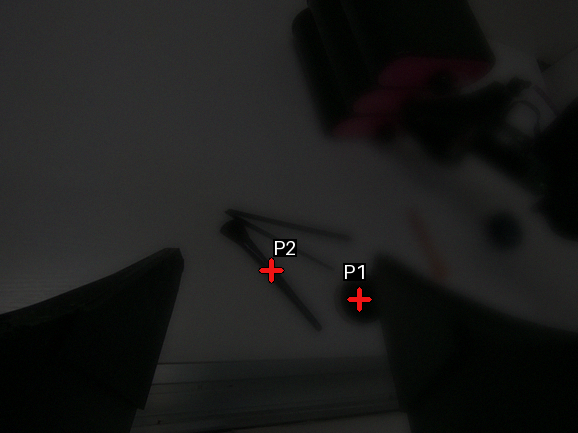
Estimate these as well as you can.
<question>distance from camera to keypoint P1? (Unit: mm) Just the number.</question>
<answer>442</answer>
